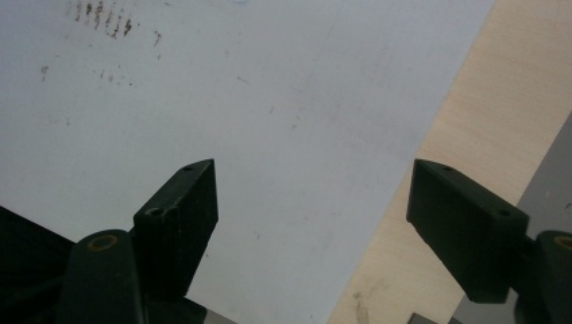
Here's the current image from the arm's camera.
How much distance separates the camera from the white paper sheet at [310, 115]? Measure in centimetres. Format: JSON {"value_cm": 28.5}
